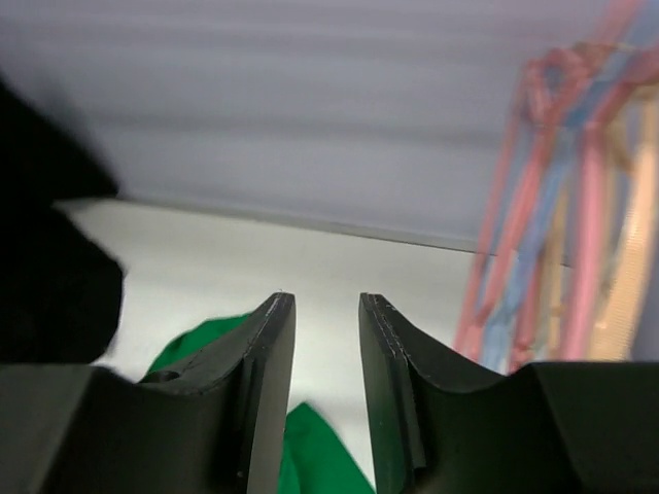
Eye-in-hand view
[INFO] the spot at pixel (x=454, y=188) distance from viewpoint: 65.8 cm
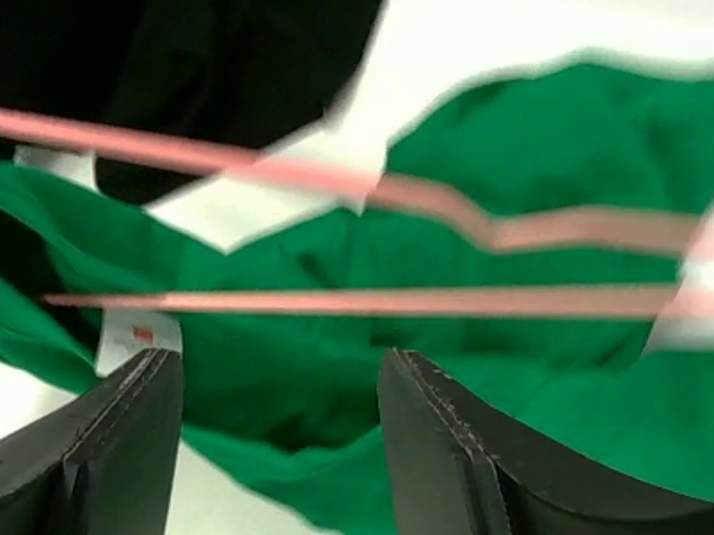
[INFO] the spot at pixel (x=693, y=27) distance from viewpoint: 41.1 cm
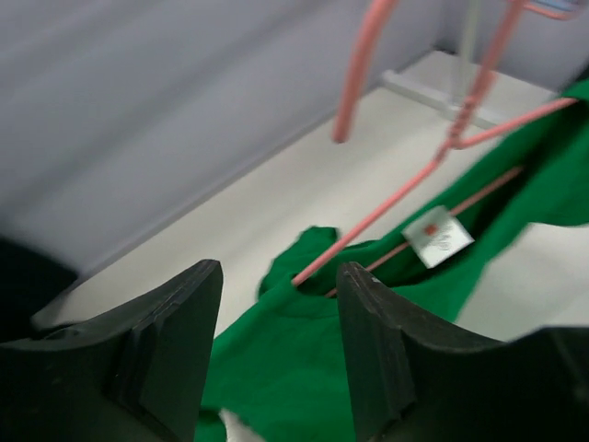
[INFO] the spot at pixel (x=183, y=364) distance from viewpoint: 10.1 cm
